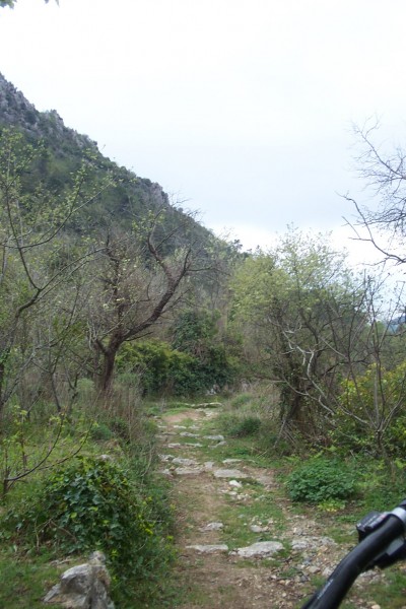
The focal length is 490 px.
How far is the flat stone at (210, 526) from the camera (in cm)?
604.3
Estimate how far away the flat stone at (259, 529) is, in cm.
584.2
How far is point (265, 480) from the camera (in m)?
7.992
